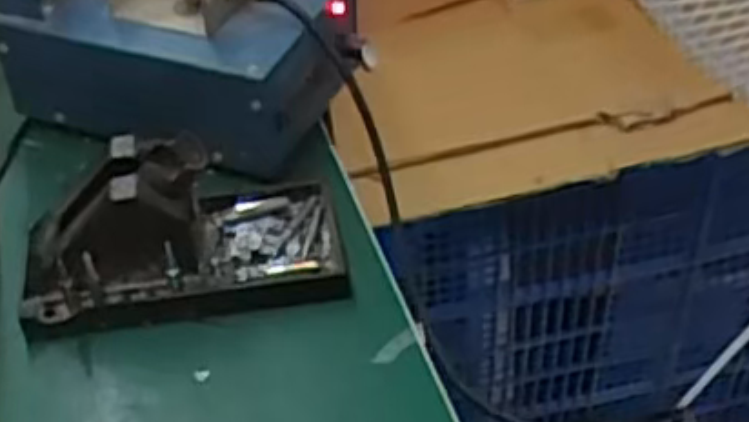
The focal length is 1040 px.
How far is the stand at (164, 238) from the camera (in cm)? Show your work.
Opposite edges: (25, 258), (335, 216)
Actual size ~ 15.1 cm
Size in the image = sqrt((335 - 25)**2 + (258 - 216)**2) = 313 px
Distance from the camera = focal length * actual size / size in the image = 1040 * 15.1 / 313 = 50.2 cm
